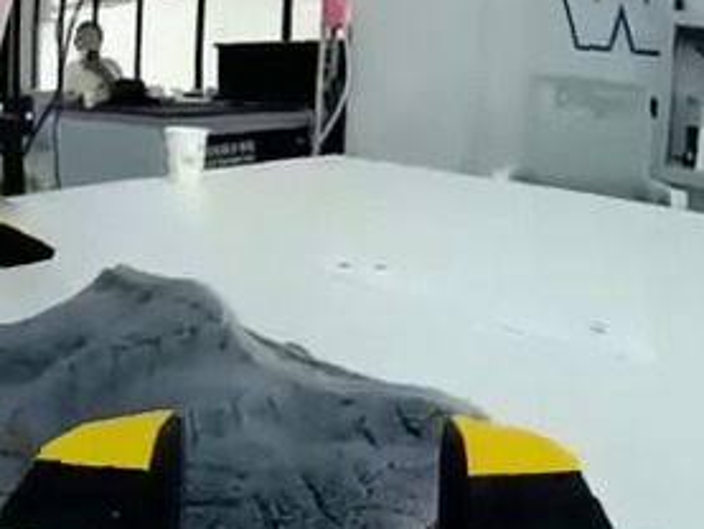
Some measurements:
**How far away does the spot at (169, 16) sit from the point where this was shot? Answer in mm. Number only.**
4415

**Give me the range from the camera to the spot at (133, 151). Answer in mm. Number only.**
2240

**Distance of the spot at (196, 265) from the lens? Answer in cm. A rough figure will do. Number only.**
46

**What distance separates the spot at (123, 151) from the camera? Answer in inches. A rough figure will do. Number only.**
90

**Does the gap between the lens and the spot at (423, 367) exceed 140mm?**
Yes.

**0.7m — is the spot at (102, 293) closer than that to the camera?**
Yes.

